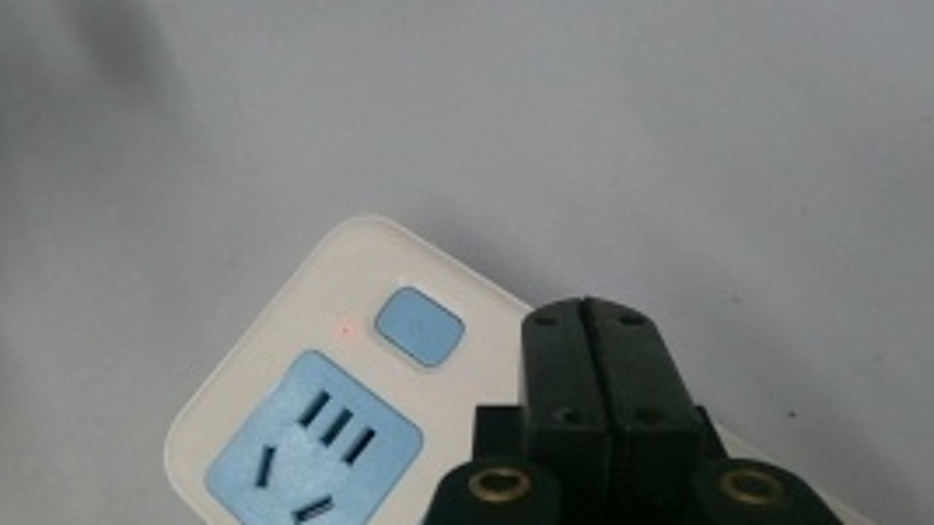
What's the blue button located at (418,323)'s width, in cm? Maybe 1.2 cm.
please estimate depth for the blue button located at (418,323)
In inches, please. It's about 6.0 in away.
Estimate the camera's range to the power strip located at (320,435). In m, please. Around 0.147 m.
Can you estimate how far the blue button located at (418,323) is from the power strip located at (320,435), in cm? roughly 2.9 cm
